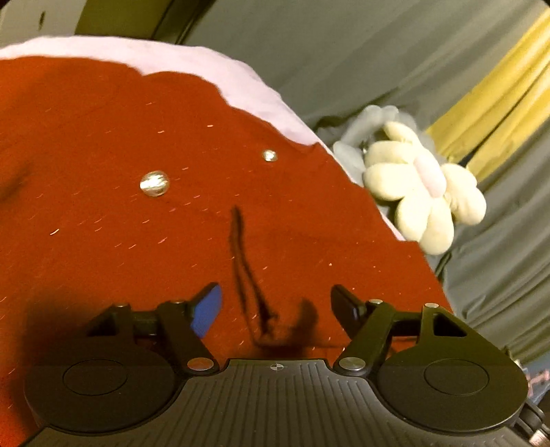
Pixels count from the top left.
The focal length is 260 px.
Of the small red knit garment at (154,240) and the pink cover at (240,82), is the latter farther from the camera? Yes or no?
Yes.
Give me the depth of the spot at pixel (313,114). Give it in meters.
1.077 meters.
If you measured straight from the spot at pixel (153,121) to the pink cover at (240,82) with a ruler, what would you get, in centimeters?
27.2 centimeters.
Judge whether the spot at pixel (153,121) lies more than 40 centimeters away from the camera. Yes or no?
No.
